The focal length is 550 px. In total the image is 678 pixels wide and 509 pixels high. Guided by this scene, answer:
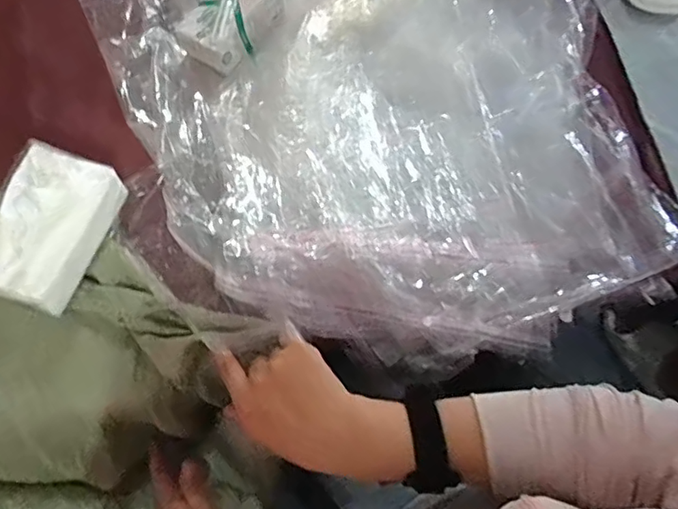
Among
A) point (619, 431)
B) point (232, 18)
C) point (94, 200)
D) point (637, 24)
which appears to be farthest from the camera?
point (637, 24)

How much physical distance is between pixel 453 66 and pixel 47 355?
0.475m

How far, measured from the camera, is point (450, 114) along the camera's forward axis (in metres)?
0.542

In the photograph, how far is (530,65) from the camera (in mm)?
557

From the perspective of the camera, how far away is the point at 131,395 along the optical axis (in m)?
0.492

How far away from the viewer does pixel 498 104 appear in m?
0.543

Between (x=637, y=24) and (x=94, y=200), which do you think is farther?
(x=637, y=24)

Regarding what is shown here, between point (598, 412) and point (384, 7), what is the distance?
413 mm

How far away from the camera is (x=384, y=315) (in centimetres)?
48.9

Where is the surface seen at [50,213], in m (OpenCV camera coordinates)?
(-0.247, -0.035, 0.444)

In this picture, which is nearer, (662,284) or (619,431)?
(619,431)

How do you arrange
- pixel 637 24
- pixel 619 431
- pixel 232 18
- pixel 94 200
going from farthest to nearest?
pixel 637 24 → pixel 232 18 → pixel 94 200 → pixel 619 431

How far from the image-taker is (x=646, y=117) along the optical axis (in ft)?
1.916

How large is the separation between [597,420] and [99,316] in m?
0.394

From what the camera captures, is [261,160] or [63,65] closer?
[261,160]

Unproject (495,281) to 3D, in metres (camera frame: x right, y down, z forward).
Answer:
(0.137, 0.020, 0.516)

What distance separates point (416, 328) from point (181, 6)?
1.382 feet

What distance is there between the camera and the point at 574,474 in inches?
15.44

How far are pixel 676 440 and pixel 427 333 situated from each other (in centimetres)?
18.1

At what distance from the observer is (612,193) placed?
55.3 cm

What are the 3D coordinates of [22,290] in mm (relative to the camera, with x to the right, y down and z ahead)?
(-260, 28, 432)

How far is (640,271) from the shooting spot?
539 mm

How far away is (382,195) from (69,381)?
32.4cm
